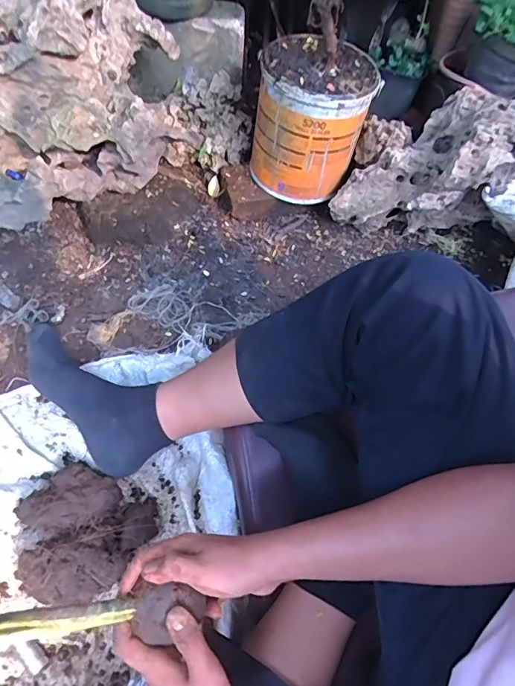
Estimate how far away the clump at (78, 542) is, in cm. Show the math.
Edge pixels: (14, 511), (158, 512)
Real size ≈ 17.2 cm
Apparent size = √((158 - 14)² + (512 - 511)²) = 144 px
Focal length ≈ 430 px
Distance from the camera = focal length × real size / apparent size = 430 × 17.2 / 144 = 51.4 cm
